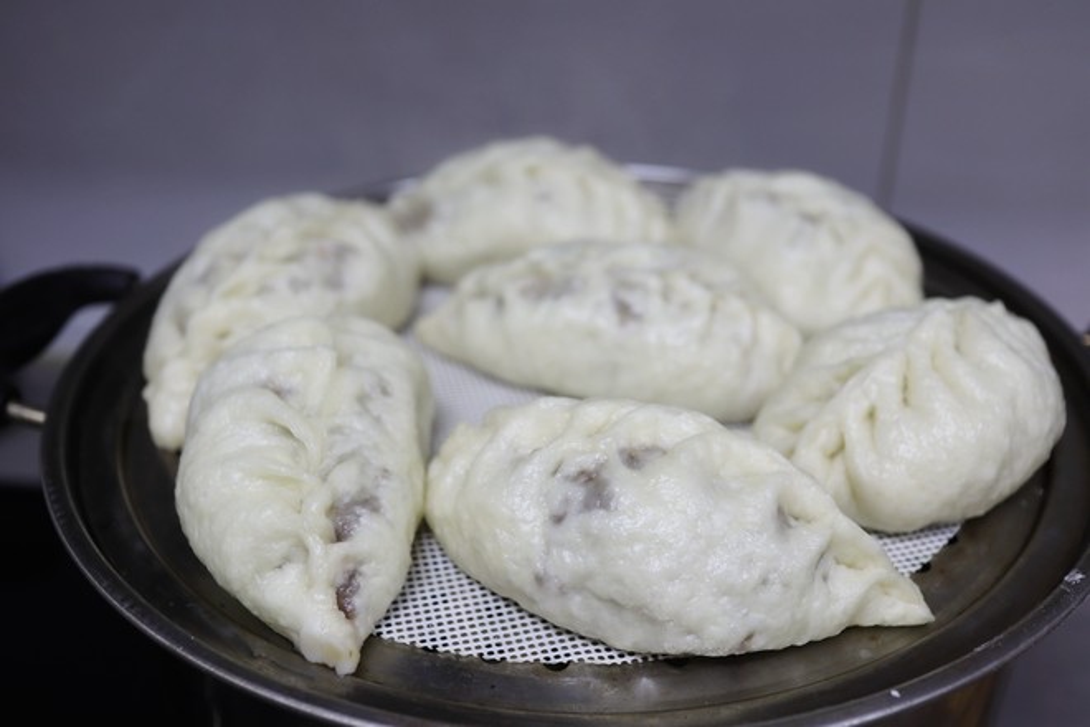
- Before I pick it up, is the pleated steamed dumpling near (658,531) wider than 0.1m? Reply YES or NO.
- NO
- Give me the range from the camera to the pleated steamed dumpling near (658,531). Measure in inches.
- Roughly 16.6in.
